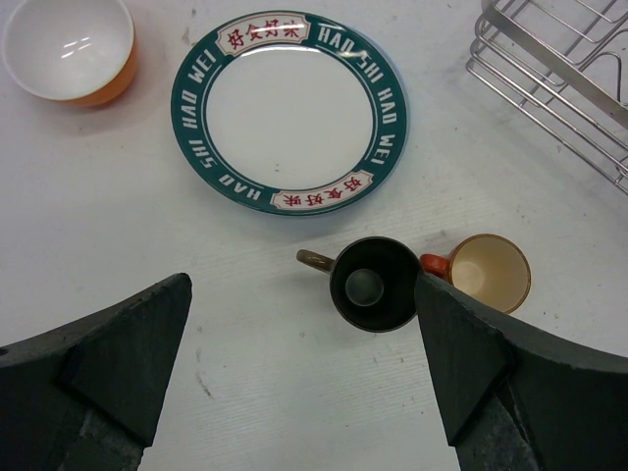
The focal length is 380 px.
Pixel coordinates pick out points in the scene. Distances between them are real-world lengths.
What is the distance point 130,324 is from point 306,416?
267mm

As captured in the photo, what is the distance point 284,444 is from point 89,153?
1.083 feet

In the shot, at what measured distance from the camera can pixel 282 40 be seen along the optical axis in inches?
13.92

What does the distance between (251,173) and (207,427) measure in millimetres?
224

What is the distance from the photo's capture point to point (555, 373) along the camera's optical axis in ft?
0.21

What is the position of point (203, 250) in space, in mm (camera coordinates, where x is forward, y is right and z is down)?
(357, -109, 11)

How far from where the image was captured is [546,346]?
0.261 feet

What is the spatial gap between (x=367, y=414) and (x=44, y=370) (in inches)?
12.07

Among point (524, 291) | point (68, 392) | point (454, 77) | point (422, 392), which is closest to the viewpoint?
point (68, 392)

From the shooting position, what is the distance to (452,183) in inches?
14.41

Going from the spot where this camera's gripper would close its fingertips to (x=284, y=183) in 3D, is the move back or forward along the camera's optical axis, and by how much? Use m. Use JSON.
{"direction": "forward", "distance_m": 0.173}

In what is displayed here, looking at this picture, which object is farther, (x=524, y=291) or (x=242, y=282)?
(x=242, y=282)

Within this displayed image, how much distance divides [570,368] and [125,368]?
0.10 meters

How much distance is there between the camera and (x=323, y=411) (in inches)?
13.16

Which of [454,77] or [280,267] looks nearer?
[280,267]

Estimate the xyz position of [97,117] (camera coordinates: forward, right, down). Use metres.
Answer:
(0.379, -0.223, -0.122)

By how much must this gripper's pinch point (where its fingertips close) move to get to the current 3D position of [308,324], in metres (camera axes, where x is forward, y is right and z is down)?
(0.198, -0.002, 0.053)

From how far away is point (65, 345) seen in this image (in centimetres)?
8.2

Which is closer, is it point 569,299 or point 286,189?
point 286,189

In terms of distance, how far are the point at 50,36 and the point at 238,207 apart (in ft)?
0.78

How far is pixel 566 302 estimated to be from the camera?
1.140ft

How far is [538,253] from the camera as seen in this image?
0.35 m

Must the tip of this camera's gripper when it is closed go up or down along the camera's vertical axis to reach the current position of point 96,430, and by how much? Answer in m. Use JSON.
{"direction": "down", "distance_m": 0.021}

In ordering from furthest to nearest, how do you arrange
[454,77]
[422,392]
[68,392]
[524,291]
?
1. [454,77]
2. [422,392]
3. [524,291]
4. [68,392]

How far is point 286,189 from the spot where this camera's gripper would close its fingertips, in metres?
0.18

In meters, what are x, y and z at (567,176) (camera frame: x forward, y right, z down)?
(0.366, 0.239, -0.060)

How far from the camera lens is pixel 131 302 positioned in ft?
0.37
